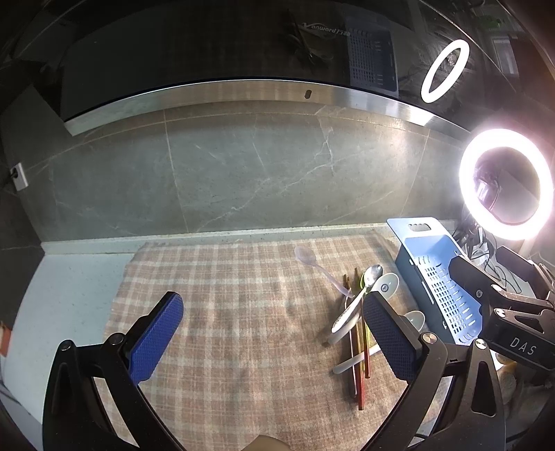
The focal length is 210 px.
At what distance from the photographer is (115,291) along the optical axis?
1.252 feet

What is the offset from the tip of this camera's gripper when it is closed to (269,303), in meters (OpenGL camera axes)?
(-0.004, -0.077, -0.183)

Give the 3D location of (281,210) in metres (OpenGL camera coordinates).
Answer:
(0.021, 0.046, -0.481)

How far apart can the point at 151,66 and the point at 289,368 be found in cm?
71.5

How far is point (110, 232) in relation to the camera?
455 millimetres

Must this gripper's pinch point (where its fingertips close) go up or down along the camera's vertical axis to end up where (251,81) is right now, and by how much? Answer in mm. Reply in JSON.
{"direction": "up", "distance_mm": 241}

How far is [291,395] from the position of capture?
20.5 centimetres

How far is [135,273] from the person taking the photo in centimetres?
33.1

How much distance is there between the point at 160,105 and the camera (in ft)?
0.81

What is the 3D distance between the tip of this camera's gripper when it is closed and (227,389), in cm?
18.8

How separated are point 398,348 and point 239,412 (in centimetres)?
22.6

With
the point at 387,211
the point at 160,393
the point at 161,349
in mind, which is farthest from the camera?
the point at 387,211

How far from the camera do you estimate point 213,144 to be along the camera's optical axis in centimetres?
36.3

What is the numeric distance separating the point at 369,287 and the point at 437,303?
0.13m

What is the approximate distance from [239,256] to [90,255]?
0.48m

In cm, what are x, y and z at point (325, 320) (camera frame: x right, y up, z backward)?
(8.0, -13.4, -29.2)

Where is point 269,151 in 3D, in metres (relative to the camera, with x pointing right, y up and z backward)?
(-0.005, 0.150, -0.387)

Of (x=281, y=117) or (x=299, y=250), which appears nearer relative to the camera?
(x=281, y=117)

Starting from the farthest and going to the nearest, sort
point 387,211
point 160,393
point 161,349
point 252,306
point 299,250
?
point 387,211
point 299,250
point 252,306
point 160,393
point 161,349

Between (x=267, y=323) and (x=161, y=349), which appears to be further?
(x=267, y=323)

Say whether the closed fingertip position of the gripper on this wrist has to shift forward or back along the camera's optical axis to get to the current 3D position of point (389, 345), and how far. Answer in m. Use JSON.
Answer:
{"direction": "back", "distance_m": 0.060}

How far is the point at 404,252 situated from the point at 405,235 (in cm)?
3.4

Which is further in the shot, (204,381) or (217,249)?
(217,249)

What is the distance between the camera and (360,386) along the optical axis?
0.20 meters

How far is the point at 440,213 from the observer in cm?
55.0

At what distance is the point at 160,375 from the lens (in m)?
0.21

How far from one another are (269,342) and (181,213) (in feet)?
1.11
